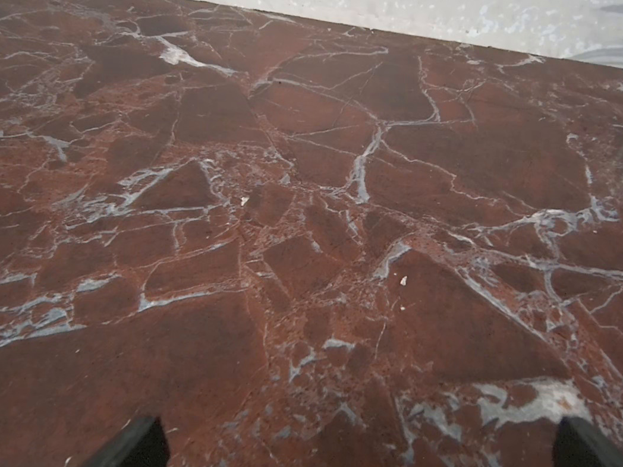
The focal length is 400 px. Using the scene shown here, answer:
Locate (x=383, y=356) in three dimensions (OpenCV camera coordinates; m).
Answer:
(0.035, 0.053, 0.189)

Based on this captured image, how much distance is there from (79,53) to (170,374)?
0.272 m

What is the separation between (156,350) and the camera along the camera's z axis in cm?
19.1

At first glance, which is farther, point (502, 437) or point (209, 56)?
point (209, 56)

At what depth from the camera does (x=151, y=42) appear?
1.152 feet

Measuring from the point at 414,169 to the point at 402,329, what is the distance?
0.371ft

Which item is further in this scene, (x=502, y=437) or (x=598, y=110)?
(x=598, y=110)

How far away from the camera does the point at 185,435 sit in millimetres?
170

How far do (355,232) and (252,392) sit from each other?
0.318 ft

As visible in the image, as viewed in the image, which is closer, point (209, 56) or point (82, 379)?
point (82, 379)

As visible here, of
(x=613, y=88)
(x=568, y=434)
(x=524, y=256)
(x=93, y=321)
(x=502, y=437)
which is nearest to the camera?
(x=568, y=434)

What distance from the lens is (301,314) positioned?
0.202m

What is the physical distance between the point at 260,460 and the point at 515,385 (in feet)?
0.379

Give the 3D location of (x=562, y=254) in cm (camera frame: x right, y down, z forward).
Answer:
(15.2, 1.2, 22.7)

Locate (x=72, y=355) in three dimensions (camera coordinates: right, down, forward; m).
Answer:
(-0.101, 0.048, 0.190)

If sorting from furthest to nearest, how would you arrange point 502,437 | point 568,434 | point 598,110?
point 598,110 → point 502,437 → point 568,434

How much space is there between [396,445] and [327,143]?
182mm

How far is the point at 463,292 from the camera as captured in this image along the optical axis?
21.0 centimetres

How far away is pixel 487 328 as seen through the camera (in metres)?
0.198

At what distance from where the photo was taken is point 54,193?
245mm

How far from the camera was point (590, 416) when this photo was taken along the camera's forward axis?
173 millimetres

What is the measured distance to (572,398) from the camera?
17.7 cm
